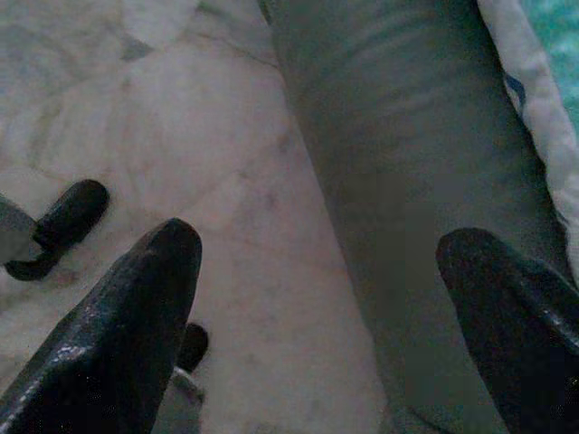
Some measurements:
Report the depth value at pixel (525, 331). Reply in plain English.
The camera is separated from pixel (525, 331) by 3 inches.
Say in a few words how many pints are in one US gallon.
8 pints
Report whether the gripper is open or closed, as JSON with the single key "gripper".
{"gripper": "open"}
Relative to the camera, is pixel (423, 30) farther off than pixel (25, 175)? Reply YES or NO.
NO
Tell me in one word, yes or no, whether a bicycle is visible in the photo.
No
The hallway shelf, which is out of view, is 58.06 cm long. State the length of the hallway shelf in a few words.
58.06 cm
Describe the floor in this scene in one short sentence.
The floor is pale, mottled stone that looks like marble.
